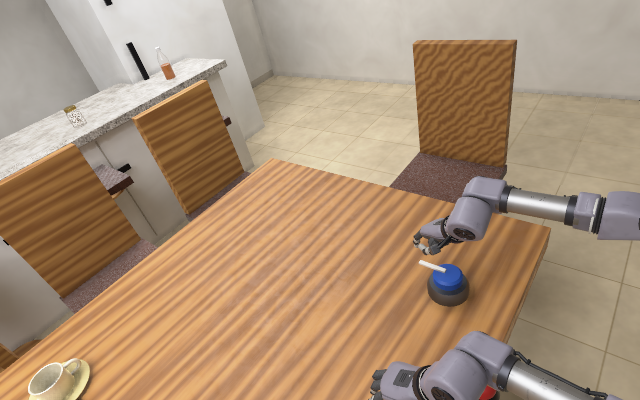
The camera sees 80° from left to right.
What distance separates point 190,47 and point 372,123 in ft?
5.533

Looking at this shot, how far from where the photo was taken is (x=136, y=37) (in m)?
2.807

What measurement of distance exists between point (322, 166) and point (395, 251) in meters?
2.007

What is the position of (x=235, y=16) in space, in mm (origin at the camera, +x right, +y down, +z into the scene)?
(-997, -2165, 4532)

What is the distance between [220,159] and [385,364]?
5.327 feet

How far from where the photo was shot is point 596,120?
2831 millimetres

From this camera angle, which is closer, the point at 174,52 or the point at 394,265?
the point at 394,265

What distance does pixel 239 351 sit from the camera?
105.0 centimetres

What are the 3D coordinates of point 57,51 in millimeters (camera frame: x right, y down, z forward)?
(-2234, -1264, 3269)

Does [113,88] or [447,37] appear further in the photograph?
[447,37]

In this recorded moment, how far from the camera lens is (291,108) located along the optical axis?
13.836ft

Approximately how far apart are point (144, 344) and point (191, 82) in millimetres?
2025

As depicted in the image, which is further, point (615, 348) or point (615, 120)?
point (615, 120)

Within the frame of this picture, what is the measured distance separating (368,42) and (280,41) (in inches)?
50.70

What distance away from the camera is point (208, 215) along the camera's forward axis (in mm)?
1589

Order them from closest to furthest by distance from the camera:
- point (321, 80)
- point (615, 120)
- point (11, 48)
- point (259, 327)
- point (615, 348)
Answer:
point (259, 327), point (615, 348), point (615, 120), point (11, 48), point (321, 80)

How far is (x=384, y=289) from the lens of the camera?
110.6cm

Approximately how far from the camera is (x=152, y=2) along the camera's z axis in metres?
2.835

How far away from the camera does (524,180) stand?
2494 mm

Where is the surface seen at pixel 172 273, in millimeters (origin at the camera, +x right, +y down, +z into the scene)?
(-521, 260, 1358)

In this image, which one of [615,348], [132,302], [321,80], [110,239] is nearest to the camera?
[132,302]

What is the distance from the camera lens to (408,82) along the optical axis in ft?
13.197

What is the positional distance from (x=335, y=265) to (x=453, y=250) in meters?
0.364
